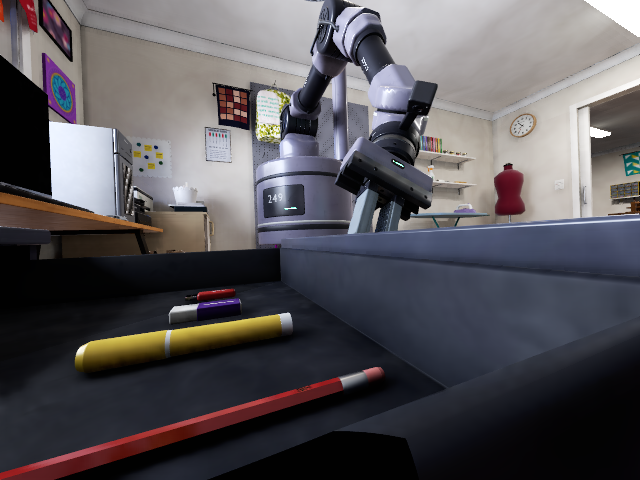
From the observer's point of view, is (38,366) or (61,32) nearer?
(38,366)

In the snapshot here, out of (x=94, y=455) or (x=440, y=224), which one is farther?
(x=440, y=224)

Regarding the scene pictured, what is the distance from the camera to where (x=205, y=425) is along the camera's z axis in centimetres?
8.6

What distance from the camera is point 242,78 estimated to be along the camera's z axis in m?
2.302

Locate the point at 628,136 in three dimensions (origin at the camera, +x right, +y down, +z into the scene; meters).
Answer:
(6.130, -2.057, 4.734)

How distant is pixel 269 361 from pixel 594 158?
8899 millimetres

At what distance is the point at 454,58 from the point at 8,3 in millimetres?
3308

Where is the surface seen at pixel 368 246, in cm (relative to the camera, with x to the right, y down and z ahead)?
(3.6, 0.5, 17.7)

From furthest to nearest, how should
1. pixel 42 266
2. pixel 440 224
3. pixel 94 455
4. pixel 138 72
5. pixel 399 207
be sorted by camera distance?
pixel 440 224 > pixel 138 72 > pixel 42 266 > pixel 399 207 > pixel 94 455

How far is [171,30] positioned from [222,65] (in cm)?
42.7

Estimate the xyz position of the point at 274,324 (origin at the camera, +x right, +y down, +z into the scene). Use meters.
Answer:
(-0.033, 0.060, 0.171)

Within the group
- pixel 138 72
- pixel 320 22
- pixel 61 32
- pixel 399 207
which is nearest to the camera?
pixel 399 207

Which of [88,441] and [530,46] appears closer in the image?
[88,441]

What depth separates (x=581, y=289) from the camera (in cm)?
6.8

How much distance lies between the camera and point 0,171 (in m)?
0.744

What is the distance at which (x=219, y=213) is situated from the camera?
2211 millimetres

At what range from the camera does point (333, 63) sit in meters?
0.574

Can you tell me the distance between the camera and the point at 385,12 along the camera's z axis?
192.5cm

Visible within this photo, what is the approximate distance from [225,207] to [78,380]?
2265mm

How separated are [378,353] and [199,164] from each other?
95.25 inches

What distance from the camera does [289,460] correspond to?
1.6 cm

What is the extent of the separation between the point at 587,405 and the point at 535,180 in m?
4.383

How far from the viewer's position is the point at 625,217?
64 mm
